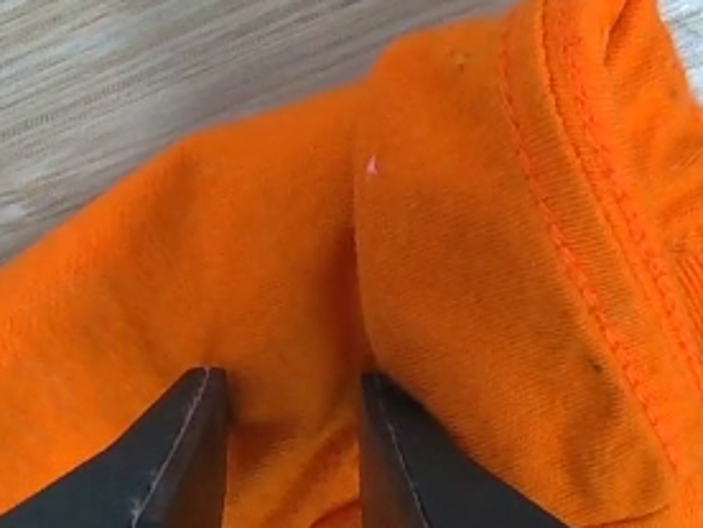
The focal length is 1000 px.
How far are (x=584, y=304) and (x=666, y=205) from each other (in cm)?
2.3

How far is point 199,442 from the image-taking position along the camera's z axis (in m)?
0.114

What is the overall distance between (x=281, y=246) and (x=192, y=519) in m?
0.039

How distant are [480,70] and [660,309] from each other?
3.3 cm

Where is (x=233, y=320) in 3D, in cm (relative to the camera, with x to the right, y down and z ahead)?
(-1.6, 0.8, 13.5)

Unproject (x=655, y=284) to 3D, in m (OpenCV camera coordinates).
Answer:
(0.033, 0.002, 0.110)

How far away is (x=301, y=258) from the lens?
12.9 cm

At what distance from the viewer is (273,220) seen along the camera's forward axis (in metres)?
0.129

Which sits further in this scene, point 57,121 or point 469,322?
point 57,121

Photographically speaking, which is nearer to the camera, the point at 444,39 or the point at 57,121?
the point at 444,39

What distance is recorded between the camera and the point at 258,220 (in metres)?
0.130

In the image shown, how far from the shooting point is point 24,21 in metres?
0.143

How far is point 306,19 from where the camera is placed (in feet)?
0.454

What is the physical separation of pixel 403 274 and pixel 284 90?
0.040 meters

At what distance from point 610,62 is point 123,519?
73mm

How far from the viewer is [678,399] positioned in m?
0.112

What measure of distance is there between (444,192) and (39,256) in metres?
0.063

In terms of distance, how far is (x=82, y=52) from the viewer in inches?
5.64

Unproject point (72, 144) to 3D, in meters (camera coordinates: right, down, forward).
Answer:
(-0.042, -0.018, 0.148)

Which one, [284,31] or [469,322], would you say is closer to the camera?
[469,322]

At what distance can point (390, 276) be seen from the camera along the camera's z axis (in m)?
0.116
